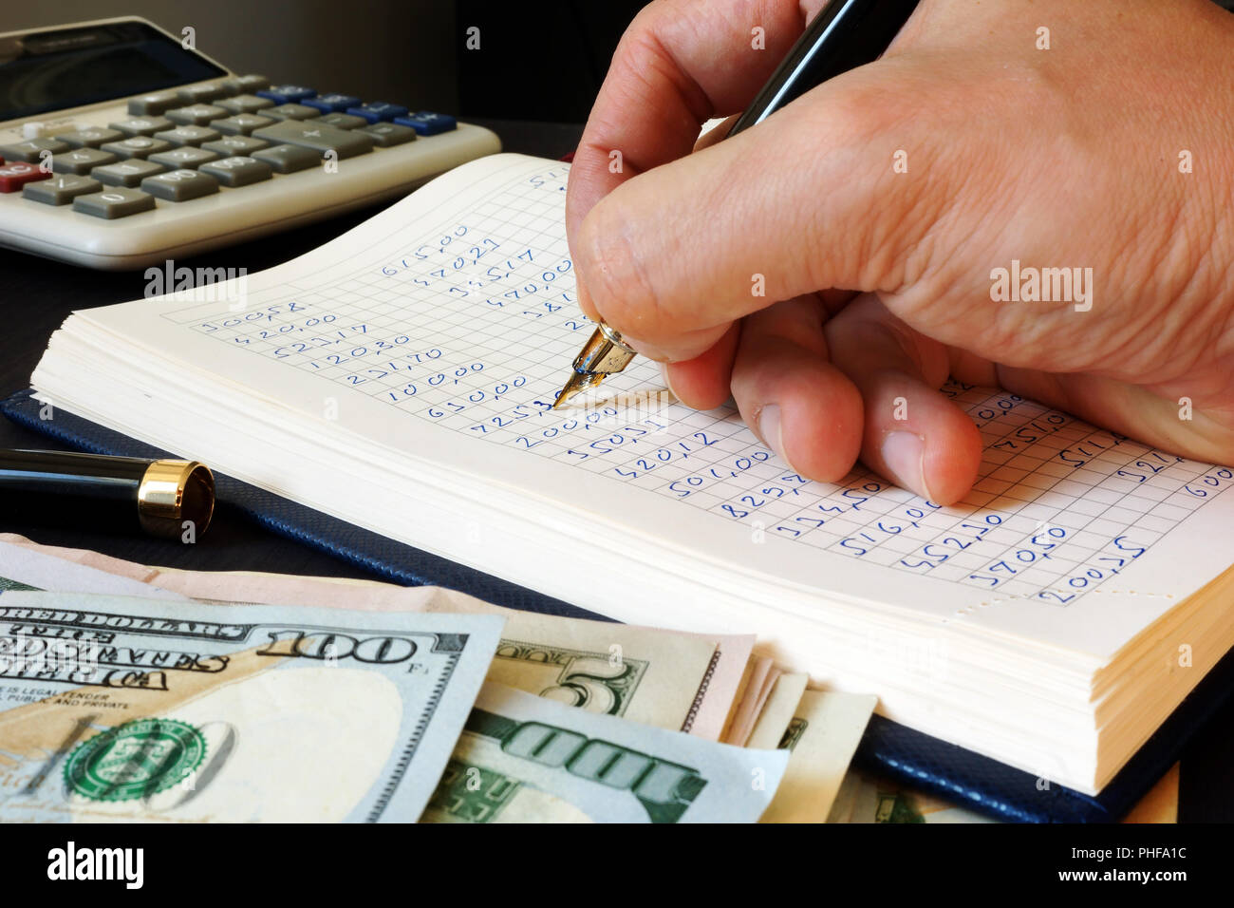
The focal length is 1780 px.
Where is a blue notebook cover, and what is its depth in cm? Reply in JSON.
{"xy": [881, 736], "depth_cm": 25.1}
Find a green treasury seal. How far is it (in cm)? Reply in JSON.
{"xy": [135, 760], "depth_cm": 23.7}
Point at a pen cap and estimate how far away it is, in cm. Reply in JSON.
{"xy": [176, 497], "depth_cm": 29.8}
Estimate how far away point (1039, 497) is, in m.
0.30
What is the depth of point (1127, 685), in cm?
24.7
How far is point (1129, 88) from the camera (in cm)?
28.4
